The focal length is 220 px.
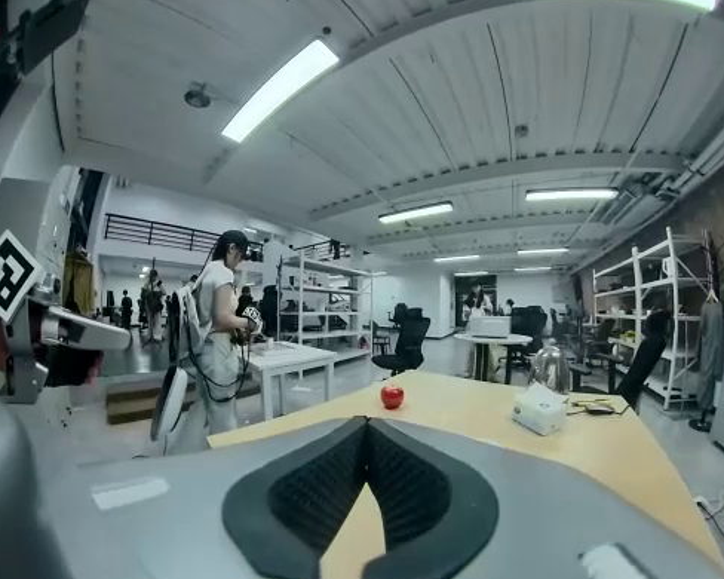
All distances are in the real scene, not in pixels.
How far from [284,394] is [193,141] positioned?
113.30 inches

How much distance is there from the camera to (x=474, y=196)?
3197 mm

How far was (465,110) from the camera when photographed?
5.410 ft

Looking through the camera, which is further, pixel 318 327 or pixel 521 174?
pixel 318 327

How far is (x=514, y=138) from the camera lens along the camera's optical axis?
72.68 inches

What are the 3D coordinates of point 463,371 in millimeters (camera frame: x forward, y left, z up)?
(3382, -1702, -1364)

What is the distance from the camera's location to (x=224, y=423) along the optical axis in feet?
3.58

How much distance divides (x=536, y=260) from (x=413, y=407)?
5678mm

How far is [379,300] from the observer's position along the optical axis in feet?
19.91

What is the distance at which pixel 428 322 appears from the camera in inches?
109.17

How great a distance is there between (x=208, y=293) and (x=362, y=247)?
14.473ft

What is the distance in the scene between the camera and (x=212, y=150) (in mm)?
2154

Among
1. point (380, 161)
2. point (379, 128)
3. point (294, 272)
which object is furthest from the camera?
point (294, 272)

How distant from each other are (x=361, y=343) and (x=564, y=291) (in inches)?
196.42

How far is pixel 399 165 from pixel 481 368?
108.65 inches

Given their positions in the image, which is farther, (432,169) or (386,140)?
(432,169)

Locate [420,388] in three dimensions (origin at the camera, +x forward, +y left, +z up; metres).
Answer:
(0.869, -0.247, -0.414)

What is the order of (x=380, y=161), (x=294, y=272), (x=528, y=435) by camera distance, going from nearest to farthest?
(x=528, y=435) → (x=380, y=161) → (x=294, y=272)

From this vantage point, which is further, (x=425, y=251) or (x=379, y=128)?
(x=425, y=251)

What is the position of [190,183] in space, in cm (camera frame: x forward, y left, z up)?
(253.7, 233.2, 148.4)

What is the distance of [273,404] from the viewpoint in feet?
7.29

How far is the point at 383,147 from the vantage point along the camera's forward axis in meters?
2.31

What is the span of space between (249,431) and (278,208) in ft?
12.01
